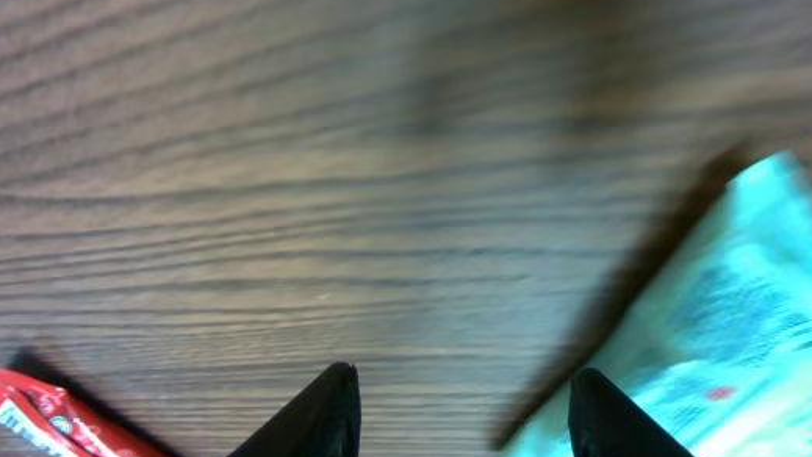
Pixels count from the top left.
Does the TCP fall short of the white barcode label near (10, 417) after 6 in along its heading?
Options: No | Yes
No
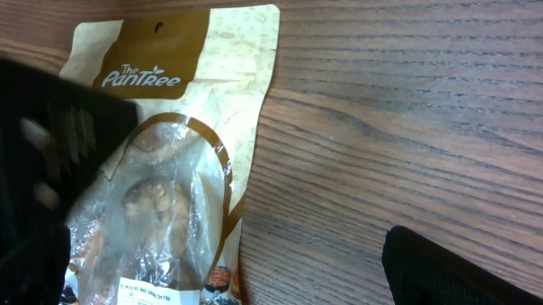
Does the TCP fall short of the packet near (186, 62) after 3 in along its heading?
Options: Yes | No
Yes
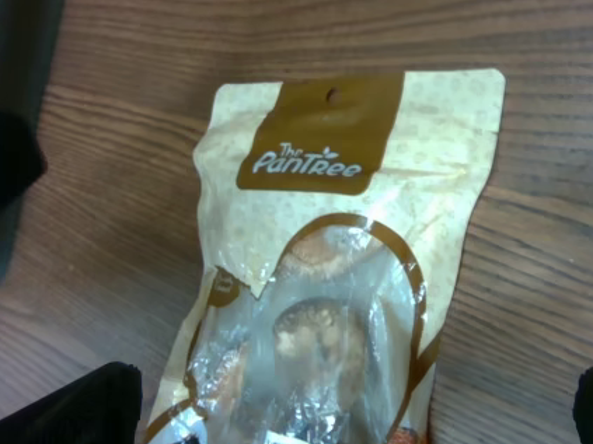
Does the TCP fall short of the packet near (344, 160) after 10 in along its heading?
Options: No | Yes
No
